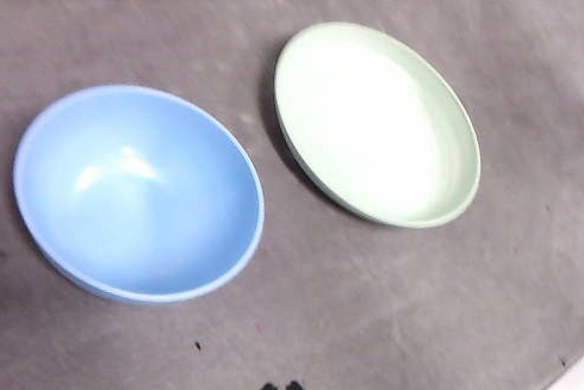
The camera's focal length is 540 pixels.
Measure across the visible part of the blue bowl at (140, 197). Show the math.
Physical size: about 13.8 cm
Opposite edges: (16, 193), (261, 193)
Size in pixels = 261 - 16 = 245 px
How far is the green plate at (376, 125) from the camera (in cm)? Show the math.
Physical size: about 19.8 cm
Opposite edges: (290, 41), (460, 211)
Size in pixels = sqrt((460 - 290)^2 + (211 - 41)^2) = 240 px
Depth = focal length * physical size / size in pixels = 540 * 19.8 / 240 = 44.5 cm
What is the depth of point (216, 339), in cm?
34.5
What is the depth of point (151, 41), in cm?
41.5
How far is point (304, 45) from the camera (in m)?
0.452
